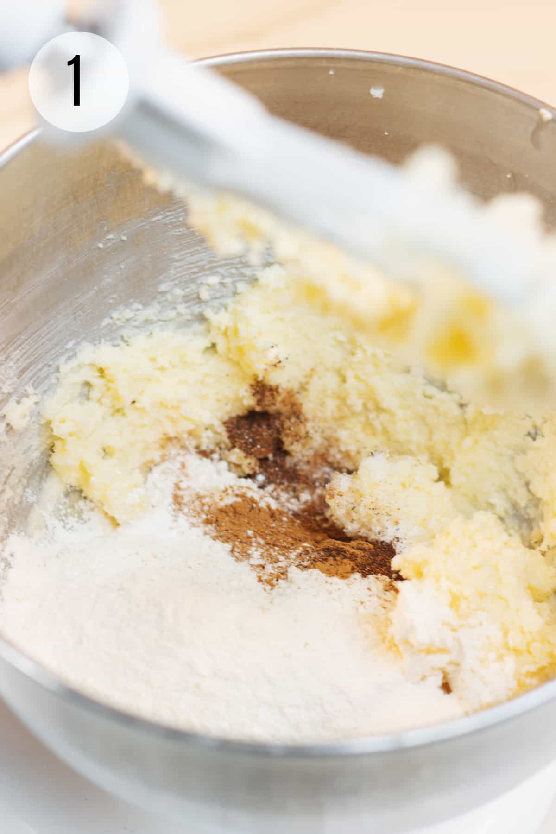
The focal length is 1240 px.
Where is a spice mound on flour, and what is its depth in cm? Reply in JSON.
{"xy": [280, 504], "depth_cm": 43.3}
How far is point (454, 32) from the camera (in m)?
0.49
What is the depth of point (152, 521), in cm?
42.1
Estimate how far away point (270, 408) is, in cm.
44.7
